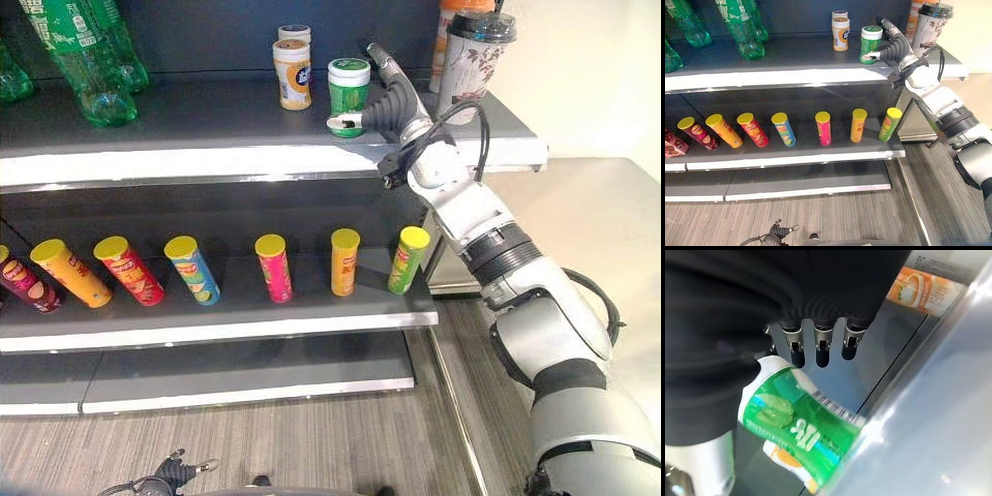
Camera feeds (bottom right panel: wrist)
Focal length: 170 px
Q: Is the spot at pixel [669, 317] more than 0.019 metres from where the picture was taken? Yes or no?
A: yes
Q: Please compute the straight-line distance between the spot at pixel [867, 292] and the spot at pixel [677, 467]. No need to be exact.
A: roughly 0.10 metres
Q: At what distance from the camera does the spot at pixel [677, 467] appear? No need to be exact.
A: Roughly 0.06 metres.
Q: Which would the camera see as farther away: the spot at pixel [880, 302] or the spot at pixel [975, 278]?
A: It would be the spot at pixel [975, 278].
